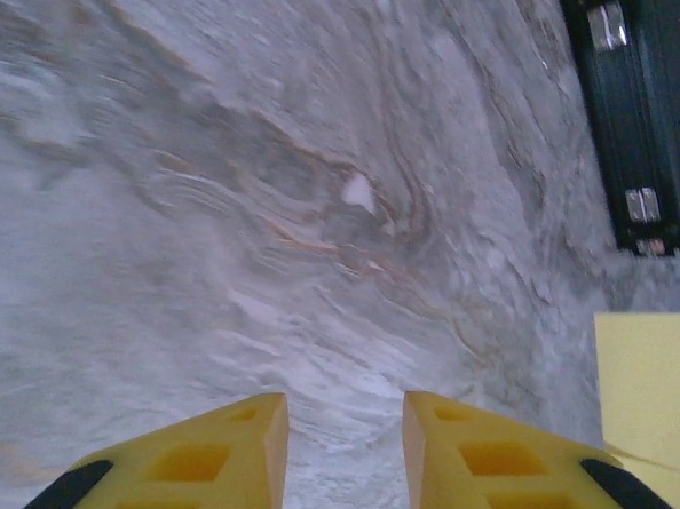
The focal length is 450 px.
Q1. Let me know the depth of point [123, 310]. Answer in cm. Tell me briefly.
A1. Depth: 15.1cm.

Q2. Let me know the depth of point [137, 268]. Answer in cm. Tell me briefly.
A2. Depth: 15.5cm.

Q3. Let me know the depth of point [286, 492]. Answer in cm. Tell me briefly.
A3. Depth: 19.4cm.

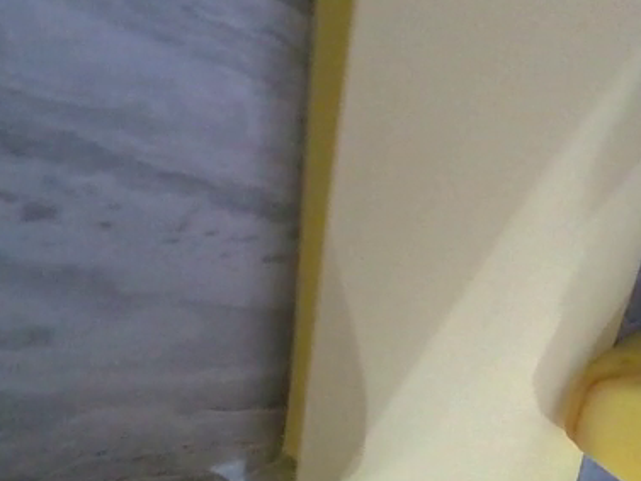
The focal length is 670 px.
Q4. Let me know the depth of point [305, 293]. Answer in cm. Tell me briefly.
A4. Depth: 8.4cm.

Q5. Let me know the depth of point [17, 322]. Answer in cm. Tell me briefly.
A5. Depth: 6.3cm.

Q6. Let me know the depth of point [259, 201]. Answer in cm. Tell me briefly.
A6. Depth: 7.6cm.

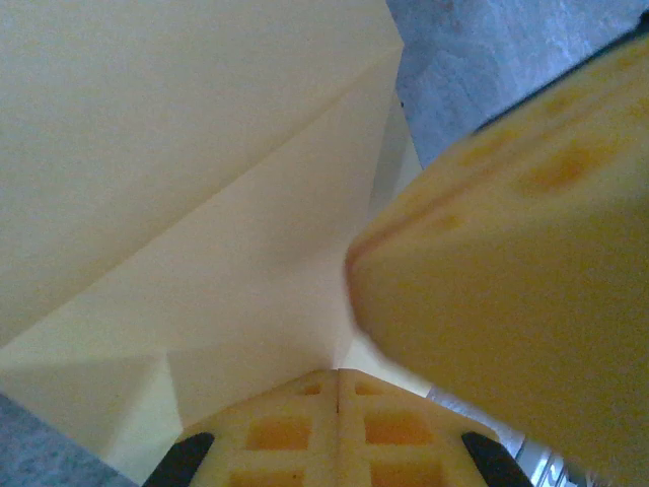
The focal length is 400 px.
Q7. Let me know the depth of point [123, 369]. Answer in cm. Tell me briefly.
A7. Depth: 6.2cm.

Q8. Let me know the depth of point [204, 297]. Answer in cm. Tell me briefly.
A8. Depth: 7.1cm.

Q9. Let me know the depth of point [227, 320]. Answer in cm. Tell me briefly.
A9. Depth: 7.4cm.

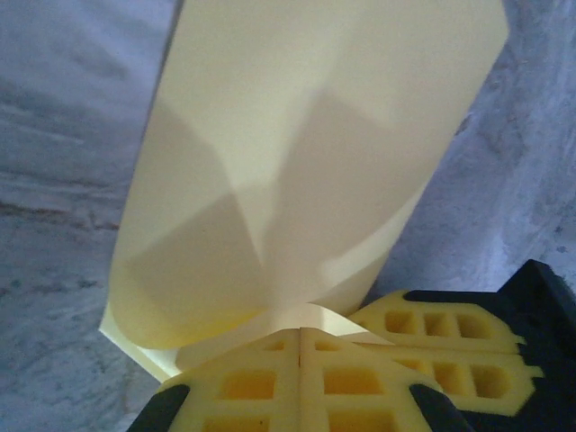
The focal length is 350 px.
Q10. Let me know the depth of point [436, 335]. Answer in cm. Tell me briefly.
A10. Depth: 12.1cm.

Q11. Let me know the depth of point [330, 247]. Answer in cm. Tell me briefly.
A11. Depth: 10.3cm.

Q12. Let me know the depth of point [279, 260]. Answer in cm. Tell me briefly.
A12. Depth: 8.9cm.

